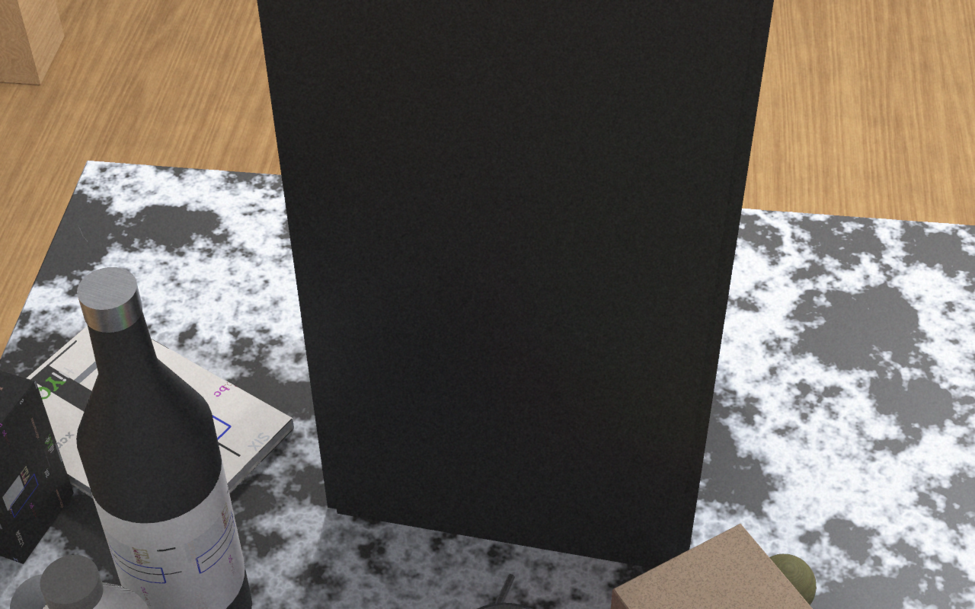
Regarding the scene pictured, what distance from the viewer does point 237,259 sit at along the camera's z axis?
1.23 meters

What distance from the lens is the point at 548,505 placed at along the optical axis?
1.00m

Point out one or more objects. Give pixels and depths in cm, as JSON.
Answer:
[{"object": "bottle", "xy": [155, 463], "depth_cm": 84.3}]

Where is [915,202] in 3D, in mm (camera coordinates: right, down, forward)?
(660, -157, 2400)

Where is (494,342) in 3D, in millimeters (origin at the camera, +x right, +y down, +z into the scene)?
(4, 22, 897)

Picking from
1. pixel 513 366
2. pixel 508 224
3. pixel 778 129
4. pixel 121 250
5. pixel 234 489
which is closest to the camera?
pixel 508 224

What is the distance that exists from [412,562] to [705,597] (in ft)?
0.69

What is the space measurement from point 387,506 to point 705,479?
0.22 meters

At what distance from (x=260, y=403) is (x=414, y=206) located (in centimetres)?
32.8

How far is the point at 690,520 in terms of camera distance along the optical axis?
986mm

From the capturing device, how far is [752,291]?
1198 millimetres

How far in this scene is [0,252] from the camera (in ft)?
7.68

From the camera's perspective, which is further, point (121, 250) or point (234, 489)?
point (121, 250)

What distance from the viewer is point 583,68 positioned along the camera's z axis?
29.15 inches

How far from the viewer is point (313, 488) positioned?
3.521 feet

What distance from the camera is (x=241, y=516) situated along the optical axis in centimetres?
105.7

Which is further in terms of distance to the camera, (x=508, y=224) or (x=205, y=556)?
(x=205, y=556)

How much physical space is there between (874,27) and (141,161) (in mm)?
1271
